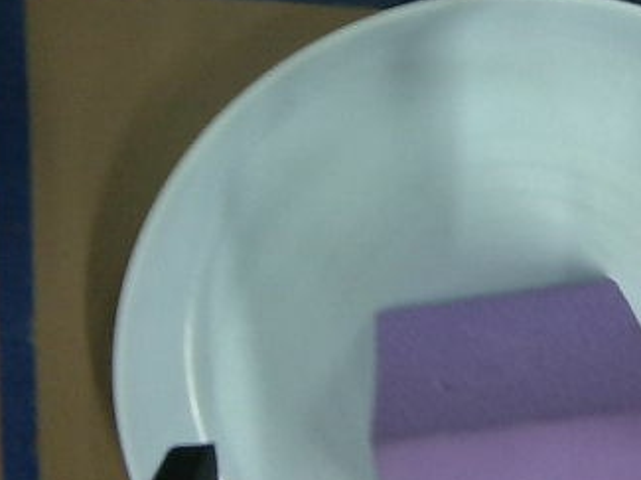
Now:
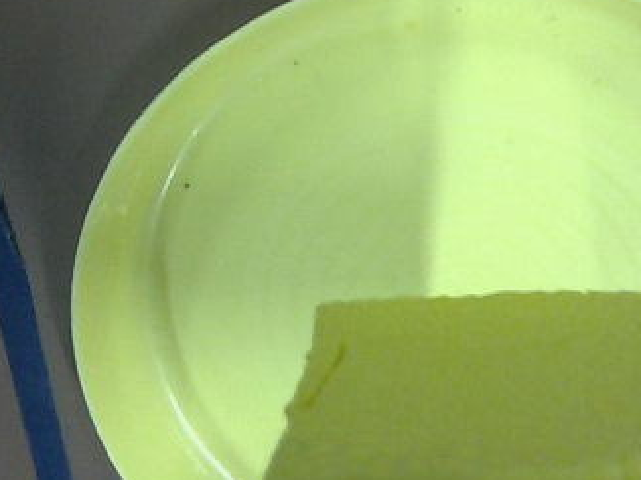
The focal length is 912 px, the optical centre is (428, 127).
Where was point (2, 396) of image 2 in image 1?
out of view
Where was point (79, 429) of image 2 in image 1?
out of view
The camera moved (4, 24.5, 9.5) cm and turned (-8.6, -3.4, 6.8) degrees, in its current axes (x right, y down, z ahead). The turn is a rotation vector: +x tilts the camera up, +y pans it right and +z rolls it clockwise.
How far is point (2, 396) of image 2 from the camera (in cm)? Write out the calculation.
In image 1: out of view, so can't triangulate
Depth ≈ 25.4 cm
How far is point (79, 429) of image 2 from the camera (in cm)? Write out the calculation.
In image 1: out of view, so can't triangulate
Depth ≈ 25.9 cm
